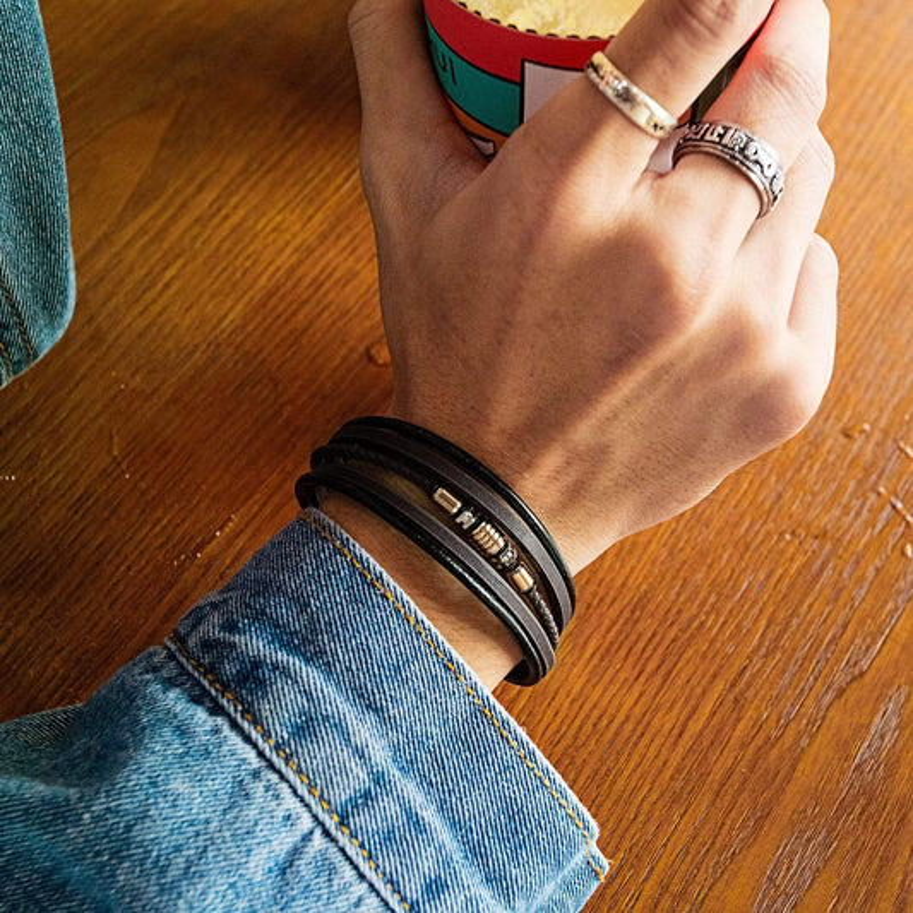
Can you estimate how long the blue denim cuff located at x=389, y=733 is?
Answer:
Approx. 3.8 inches.
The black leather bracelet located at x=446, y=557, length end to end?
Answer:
Approx. 2.5 inches.
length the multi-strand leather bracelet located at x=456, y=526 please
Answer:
Approx. 2.5 inches.
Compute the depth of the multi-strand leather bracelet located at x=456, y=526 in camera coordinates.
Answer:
Approx. 12.4 inches.
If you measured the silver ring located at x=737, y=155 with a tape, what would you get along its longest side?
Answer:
Approx. 0.9 inches.
